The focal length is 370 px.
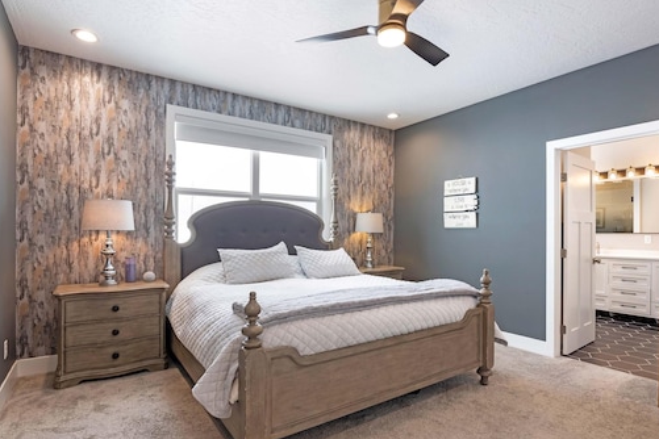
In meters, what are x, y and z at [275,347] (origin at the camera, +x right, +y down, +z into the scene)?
(-0.27, 0.66, 1.89)

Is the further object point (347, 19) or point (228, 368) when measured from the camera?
point (347, 19)

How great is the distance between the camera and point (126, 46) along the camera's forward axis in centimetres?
319

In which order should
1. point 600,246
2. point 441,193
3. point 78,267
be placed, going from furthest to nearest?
point 600,246
point 441,193
point 78,267

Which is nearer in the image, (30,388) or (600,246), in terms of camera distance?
(30,388)

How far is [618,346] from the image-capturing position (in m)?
3.75

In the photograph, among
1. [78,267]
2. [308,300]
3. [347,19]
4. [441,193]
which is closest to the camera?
[308,300]

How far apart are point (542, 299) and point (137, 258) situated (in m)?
3.95

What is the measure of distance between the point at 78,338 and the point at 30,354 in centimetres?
61

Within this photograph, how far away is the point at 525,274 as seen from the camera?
12.2 ft

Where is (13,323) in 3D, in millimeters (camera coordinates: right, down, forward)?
(-2471, 833, 3028)

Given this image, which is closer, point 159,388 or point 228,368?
point 228,368

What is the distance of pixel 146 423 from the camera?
2.29 m

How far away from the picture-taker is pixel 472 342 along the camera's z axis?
275 cm

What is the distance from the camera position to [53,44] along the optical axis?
319cm

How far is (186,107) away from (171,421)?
9.50 feet

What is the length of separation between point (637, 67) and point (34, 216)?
5133 mm

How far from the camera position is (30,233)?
10.5 ft

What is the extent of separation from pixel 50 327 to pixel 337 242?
295 cm

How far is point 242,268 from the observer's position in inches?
137

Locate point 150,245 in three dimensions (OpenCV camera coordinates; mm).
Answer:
(-1707, 259, 3668)

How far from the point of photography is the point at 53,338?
10.6ft

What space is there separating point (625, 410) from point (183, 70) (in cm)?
445
